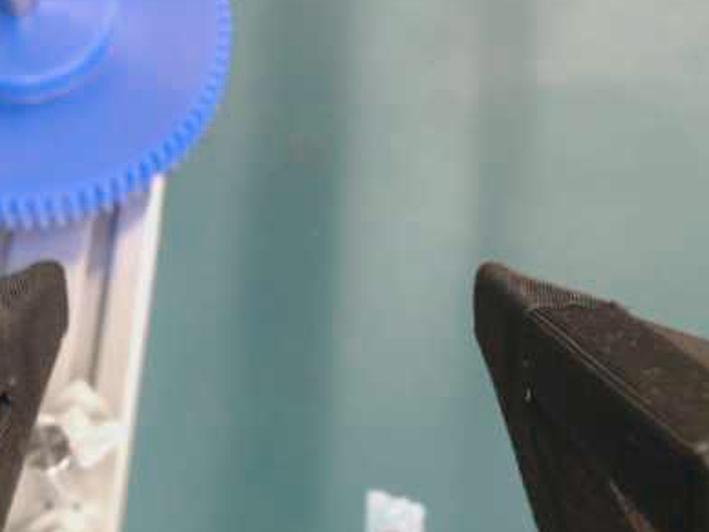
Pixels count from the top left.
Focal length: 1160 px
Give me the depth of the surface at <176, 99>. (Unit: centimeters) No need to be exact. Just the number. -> 33
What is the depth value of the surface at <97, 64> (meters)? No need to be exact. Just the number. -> 0.32
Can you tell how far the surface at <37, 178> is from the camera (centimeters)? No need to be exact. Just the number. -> 31
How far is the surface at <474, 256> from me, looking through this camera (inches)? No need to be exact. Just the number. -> 15
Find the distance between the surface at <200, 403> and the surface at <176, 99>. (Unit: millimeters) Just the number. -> 91
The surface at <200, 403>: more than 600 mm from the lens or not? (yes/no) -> no
